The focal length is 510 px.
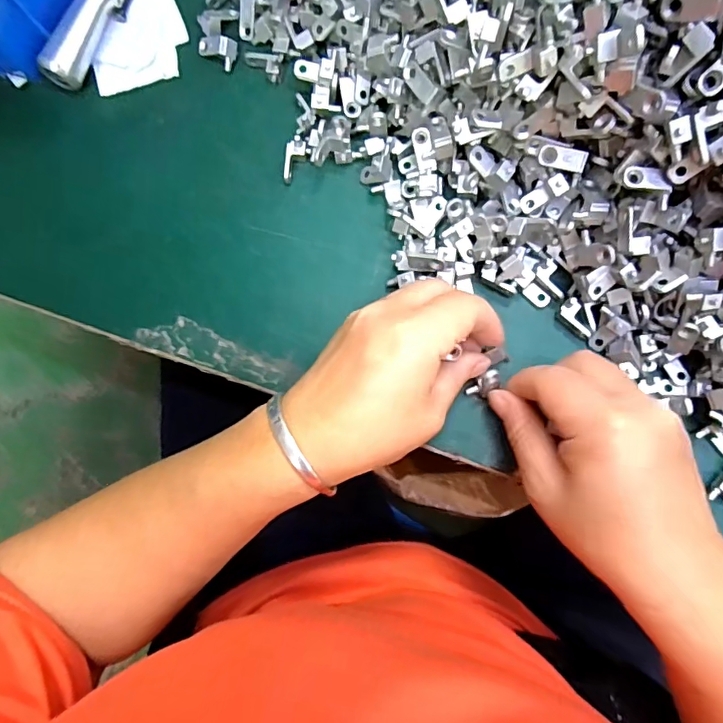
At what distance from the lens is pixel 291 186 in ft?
0.996

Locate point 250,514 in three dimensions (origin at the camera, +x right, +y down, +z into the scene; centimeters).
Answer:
(-5.1, 7.1, 23.0)

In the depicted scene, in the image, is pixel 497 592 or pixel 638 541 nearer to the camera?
pixel 638 541

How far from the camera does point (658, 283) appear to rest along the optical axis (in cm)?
24.4

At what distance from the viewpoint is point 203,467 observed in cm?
23.3

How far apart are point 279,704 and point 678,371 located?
25.0 cm

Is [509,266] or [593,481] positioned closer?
[593,481]

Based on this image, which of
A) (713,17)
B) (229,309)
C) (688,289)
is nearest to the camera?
(713,17)

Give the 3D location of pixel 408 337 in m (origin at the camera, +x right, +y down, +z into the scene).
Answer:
(0.021, -0.010, 0.219)

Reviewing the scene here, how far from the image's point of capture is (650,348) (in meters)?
0.268

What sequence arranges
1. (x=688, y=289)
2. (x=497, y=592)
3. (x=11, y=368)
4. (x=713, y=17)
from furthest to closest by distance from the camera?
(x=11, y=368) → (x=497, y=592) → (x=688, y=289) → (x=713, y=17)

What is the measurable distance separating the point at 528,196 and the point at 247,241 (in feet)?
0.524

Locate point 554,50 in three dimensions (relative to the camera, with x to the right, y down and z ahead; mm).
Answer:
(81, -130, 217)

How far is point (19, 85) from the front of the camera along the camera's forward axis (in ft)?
1.059

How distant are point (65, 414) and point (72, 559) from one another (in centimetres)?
98.1

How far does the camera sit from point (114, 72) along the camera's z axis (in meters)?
0.318

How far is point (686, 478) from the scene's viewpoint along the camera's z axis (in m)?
0.214

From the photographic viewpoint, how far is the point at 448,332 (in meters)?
0.224

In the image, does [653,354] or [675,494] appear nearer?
[675,494]

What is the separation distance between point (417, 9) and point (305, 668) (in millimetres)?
310

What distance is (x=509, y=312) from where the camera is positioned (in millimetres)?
287

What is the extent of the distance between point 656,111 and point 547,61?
0.050 meters
